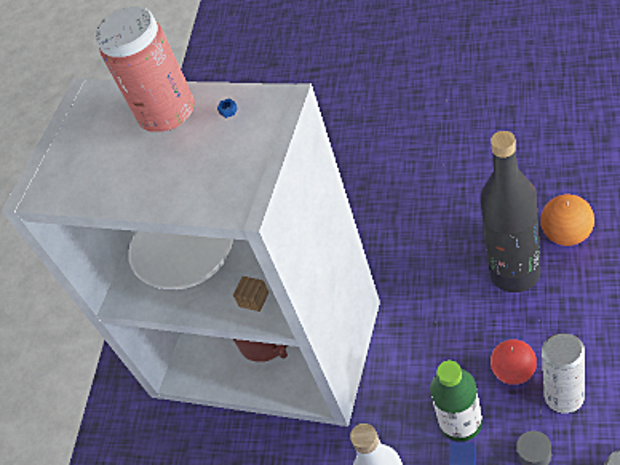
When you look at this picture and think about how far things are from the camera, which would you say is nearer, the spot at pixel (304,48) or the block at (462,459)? block at (462,459)
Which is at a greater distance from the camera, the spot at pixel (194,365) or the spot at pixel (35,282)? spot at pixel (35,282)
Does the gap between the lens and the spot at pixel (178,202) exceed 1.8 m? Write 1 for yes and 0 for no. 0
